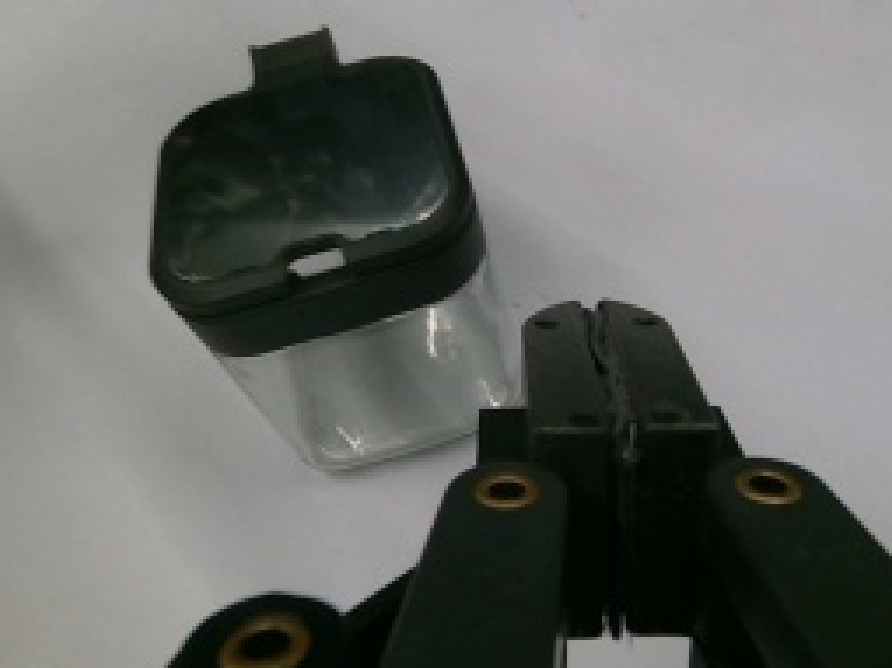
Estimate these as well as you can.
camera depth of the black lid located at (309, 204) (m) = 0.170
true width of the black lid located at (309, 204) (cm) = 7.1
